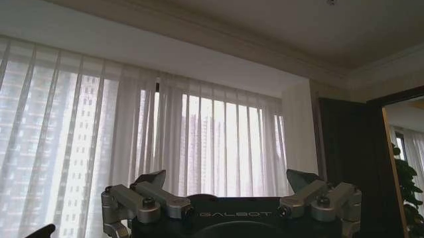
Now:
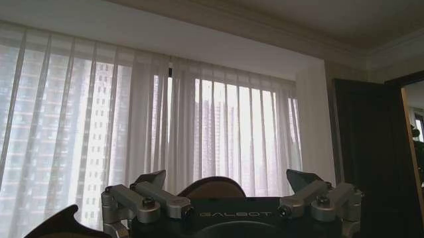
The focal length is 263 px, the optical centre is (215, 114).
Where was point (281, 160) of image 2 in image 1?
[267, 177]
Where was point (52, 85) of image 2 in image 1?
[35, 95]
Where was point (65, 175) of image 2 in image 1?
[44, 189]
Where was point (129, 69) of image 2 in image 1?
[115, 83]
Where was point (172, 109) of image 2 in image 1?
[159, 124]
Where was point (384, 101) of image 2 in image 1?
[366, 120]
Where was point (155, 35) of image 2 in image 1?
[144, 50]
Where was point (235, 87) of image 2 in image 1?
[222, 103]
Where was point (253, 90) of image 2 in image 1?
[239, 106]
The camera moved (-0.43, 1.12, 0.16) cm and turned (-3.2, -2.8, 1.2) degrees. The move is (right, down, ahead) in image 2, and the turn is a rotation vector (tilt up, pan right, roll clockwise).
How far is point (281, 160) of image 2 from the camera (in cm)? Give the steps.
In image 1: (267, 177)
Lens distortion: small
Without the rotation = (267, 177) rotated by (3.2, 2.8, -1.2) degrees = (281, 161)
Shift in y = 161 − 160 = 1 px, too small to triangulate
Depth by eye ≈ 329.5 cm
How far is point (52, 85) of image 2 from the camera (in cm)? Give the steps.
In image 1: (35, 95)
Lens distortion: small
Without the rotation = (35, 95) rotated by (3.2, 2.8, -1.2) degrees = (52, 85)
Shift in x = 52 − 52 = 0 px, too small to triangulate
Depth by eye ≈ 225.9 cm
